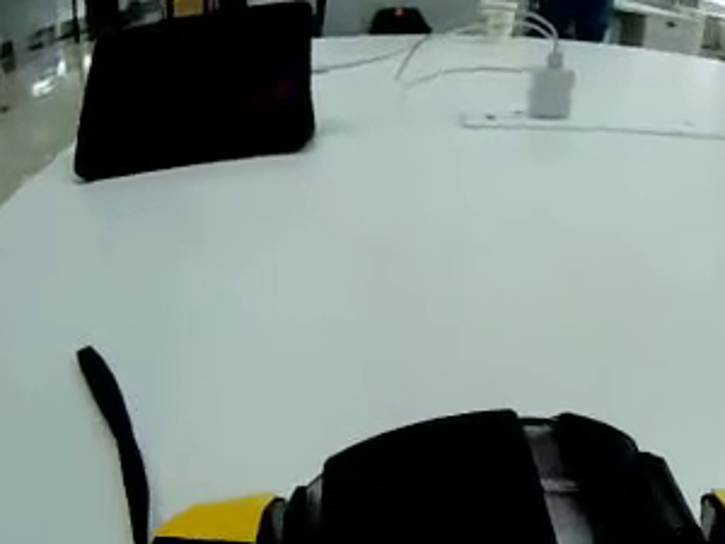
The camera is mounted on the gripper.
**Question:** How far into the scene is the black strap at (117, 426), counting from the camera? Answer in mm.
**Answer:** roughly 195 millimetres

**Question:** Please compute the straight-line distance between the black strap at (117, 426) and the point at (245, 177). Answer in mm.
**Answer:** roughly 244 millimetres

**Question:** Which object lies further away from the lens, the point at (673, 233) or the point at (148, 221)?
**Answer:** the point at (148, 221)

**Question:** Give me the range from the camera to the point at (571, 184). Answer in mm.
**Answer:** roughly 351 millimetres

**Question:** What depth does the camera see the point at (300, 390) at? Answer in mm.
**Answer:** roughly 209 millimetres

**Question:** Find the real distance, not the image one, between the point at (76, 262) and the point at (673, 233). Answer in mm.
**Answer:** roughly 401 millimetres

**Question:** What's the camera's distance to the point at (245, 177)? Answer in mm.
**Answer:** roughly 397 millimetres

